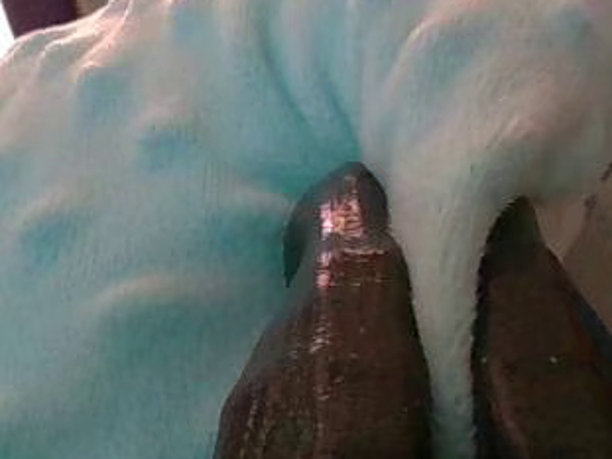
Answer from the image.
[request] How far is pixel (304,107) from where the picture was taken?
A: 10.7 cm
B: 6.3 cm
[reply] A
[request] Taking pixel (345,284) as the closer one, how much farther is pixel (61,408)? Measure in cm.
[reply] 2.1 cm
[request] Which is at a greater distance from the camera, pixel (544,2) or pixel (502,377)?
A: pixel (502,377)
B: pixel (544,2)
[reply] B
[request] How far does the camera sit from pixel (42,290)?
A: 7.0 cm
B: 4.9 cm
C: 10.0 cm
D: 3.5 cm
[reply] C
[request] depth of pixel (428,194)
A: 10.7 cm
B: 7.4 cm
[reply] B
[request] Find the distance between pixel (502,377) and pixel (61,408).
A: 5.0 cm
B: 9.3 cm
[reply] A
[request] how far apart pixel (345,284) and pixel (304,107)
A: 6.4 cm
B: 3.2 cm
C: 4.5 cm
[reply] C
